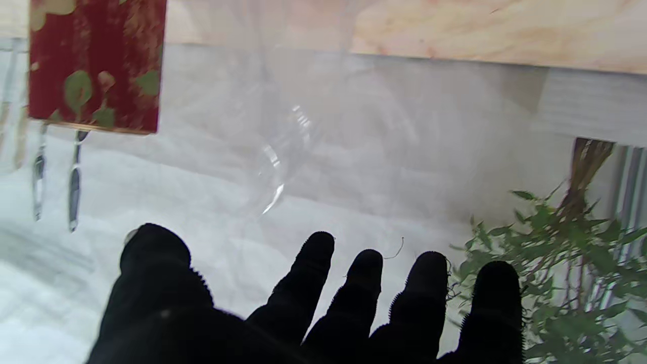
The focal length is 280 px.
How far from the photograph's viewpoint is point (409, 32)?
34.0 centimetres

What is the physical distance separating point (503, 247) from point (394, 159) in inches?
7.67

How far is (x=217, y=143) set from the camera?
0.497m

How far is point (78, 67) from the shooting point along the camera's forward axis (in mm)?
217

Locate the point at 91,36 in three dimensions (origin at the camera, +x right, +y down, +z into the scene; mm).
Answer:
(-185, -121, 217)

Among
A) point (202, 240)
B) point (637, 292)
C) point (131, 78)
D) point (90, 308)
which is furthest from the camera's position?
point (90, 308)

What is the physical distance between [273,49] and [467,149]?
0.355m

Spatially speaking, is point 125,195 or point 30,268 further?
point 30,268

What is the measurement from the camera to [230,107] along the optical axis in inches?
19.41

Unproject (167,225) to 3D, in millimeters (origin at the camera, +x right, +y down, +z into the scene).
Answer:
(-295, 68, 524)

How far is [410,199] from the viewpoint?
0.420m

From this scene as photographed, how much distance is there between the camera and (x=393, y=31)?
1.140 feet

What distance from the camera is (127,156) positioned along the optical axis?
54.6 centimetres

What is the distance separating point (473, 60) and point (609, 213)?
267 millimetres

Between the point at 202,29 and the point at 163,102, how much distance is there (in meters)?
0.168

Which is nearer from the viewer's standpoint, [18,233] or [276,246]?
[276,246]

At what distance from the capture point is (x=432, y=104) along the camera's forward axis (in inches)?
16.14

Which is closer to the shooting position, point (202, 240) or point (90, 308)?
point (202, 240)

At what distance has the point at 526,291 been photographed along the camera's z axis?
375mm

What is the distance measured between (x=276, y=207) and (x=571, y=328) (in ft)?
1.486

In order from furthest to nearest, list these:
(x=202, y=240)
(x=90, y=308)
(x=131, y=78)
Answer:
1. (x=90, y=308)
2. (x=202, y=240)
3. (x=131, y=78)

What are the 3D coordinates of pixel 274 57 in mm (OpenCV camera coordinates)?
(-83, -227, 475)

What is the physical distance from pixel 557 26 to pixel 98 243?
32.16 inches
